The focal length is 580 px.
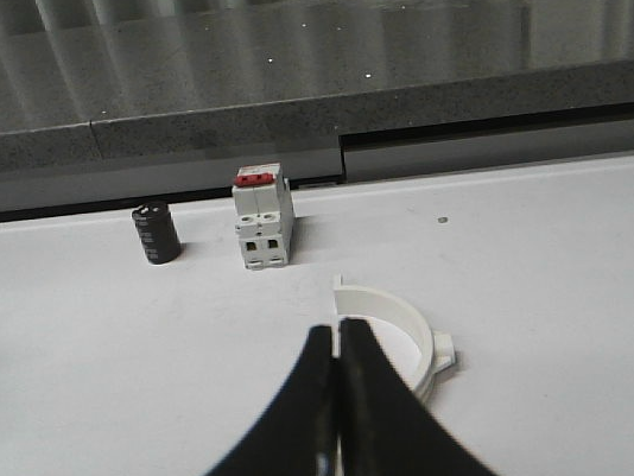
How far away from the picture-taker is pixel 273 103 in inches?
20.95

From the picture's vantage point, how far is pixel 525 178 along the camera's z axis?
21.14 inches

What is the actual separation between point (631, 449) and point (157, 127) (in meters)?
0.448

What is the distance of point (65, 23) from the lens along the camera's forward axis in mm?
1111

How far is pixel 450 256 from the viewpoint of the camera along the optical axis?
45.1 cm

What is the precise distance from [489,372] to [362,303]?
0.314ft

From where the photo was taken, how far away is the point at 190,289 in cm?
46.6

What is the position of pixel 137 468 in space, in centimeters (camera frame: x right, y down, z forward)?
(-9.6, 12.3, 32.7)

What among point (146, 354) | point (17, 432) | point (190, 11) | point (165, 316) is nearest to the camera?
point (17, 432)

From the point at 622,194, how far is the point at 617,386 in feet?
0.744

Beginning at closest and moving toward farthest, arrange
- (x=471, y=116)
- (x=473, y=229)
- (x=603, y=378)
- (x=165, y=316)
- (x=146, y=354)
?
(x=603, y=378), (x=146, y=354), (x=165, y=316), (x=473, y=229), (x=471, y=116)

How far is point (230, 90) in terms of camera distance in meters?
0.582

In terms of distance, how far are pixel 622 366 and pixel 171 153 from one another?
419mm

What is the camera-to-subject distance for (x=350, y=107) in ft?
1.736

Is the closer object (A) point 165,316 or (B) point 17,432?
(B) point 17,432

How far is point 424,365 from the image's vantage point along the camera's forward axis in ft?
1.086

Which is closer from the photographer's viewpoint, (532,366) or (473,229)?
(532,366)

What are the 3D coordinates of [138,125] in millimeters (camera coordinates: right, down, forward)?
(-166, -105, 548)

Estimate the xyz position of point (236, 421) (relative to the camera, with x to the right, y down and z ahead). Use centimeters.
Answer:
(-4.6, 10.5, 34.4)

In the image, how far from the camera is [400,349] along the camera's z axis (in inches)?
14.67

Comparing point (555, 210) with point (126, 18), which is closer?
point (555, 210)

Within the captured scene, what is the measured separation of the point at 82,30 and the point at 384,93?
0.733 metres

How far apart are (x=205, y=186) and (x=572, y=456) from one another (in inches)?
16.39
